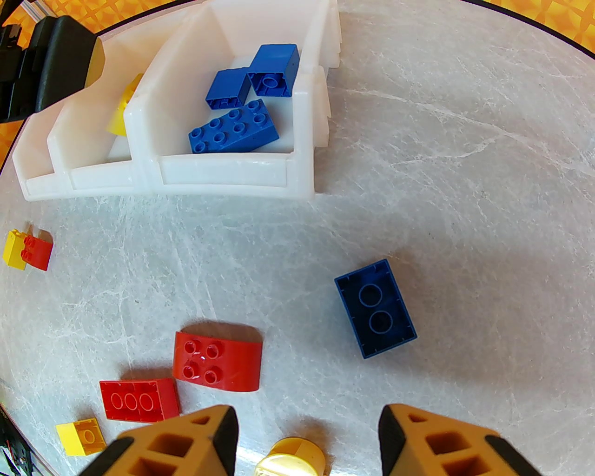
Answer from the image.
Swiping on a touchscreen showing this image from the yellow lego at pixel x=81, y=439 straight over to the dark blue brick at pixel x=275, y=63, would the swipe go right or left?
right

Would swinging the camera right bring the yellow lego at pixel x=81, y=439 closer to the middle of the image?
no

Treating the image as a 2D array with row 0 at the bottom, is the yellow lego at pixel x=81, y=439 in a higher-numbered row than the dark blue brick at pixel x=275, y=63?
no

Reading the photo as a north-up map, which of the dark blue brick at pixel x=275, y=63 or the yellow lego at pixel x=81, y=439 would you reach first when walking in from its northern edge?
the dark blue brick

